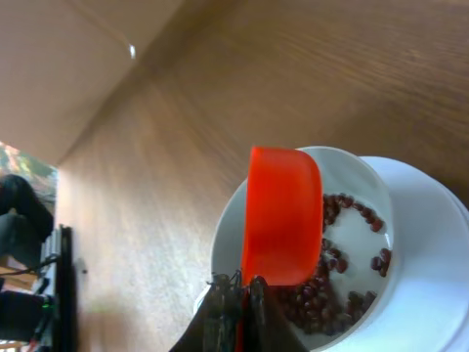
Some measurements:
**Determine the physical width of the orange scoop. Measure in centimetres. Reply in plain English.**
That'd be about 2.7 cm.

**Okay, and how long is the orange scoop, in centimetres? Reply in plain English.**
Estimated 5.0 cm.

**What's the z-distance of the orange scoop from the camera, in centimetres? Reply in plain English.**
I'd estimate 11.0 cm.

